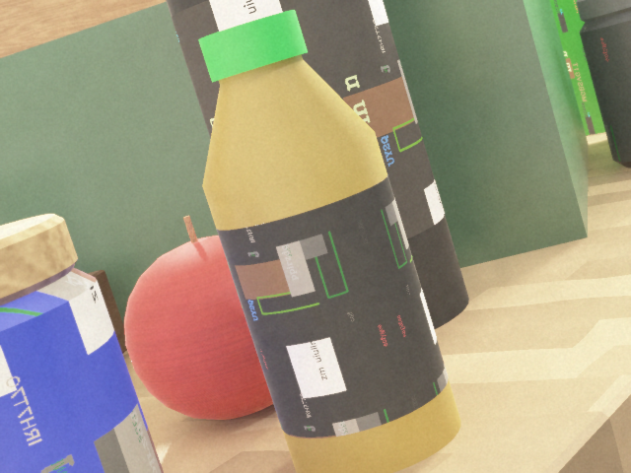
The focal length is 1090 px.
1. The bottle located at x=320, y=260: more than 20 cm from the lens or not? Yes or no?
yes
2. From the camera's viewpoint, is the spot at x=65, y=321 closer in than the spot at x=467, y=151? Yes or no?
yes
3. Which is closest to the camera between the spot at x=54, y=76 and the spot at x=186, y=59?
the spot at x=186, y=59
4. What's the distance from my viewpoint to the spot at x=353, y=310?
31 cm
5. Camera-to-spot at x=324, y=68 range?
43 cm
